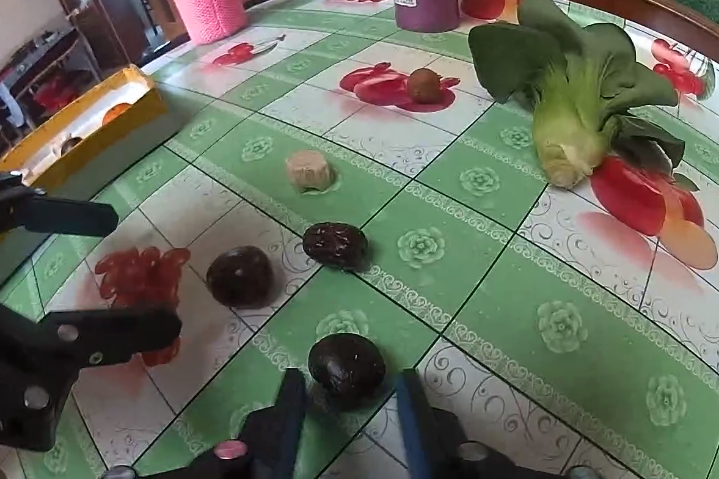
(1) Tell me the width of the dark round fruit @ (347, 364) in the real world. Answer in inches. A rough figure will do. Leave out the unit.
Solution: 1
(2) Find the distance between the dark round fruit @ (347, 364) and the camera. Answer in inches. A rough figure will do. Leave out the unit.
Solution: 5
